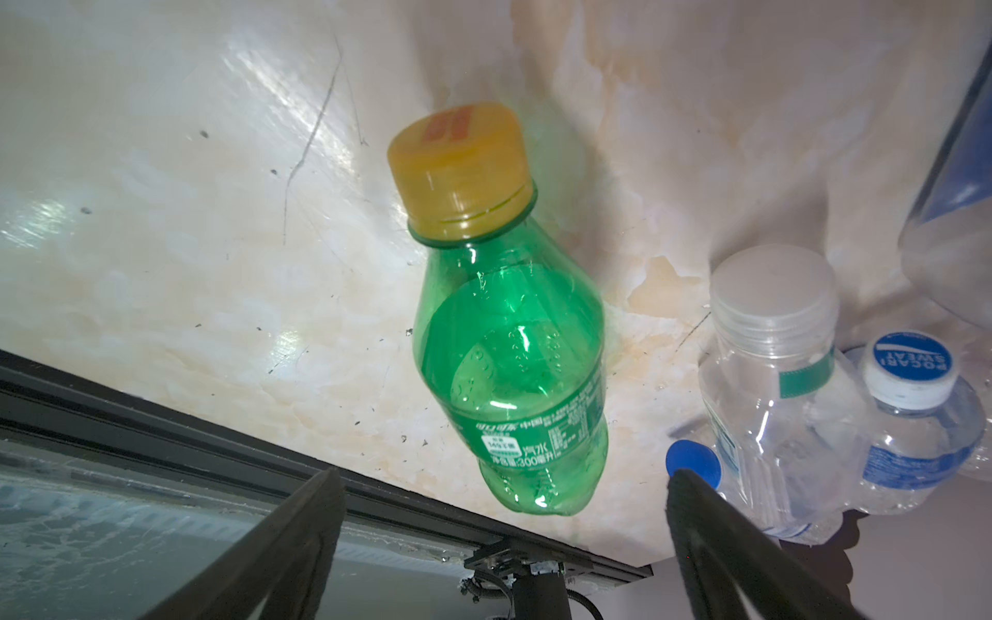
(1) Determine the left-right offset of the green bottle from the fingertips. Use cm.
Solution: Right 0.3 cm
(2) How far is the green bottle from me, looking through this camera? Use cm.
Solution: 8.9 cm
(3) vertical gripper-frame offset to the green bottle? Use cm.
Solution: Up 4.0 cm
